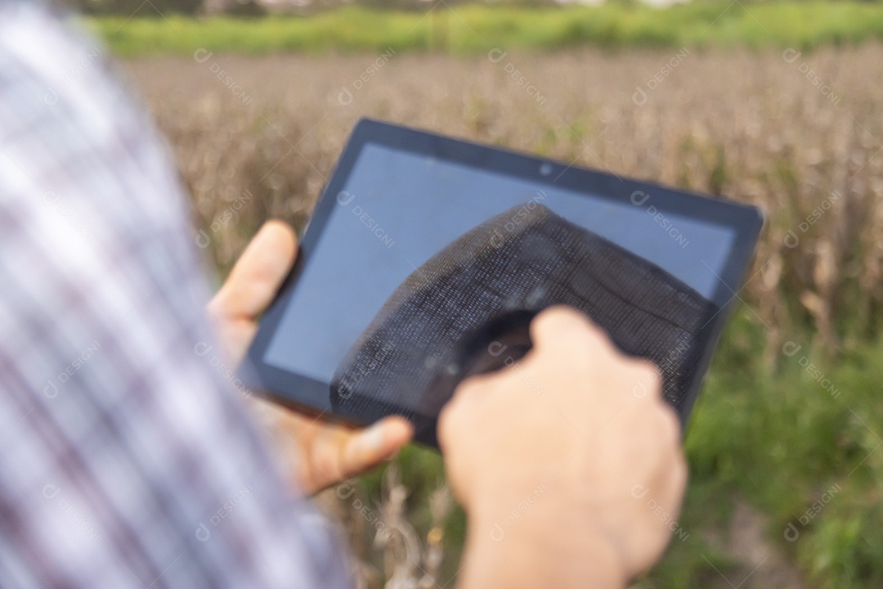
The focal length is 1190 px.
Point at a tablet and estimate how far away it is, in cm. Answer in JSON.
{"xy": [486, 271], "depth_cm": 64.7}
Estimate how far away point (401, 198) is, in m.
0.69
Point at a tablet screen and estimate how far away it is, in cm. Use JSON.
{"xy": [439, 213], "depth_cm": 67.9}
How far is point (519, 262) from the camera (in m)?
0.64
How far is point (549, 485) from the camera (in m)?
0.51
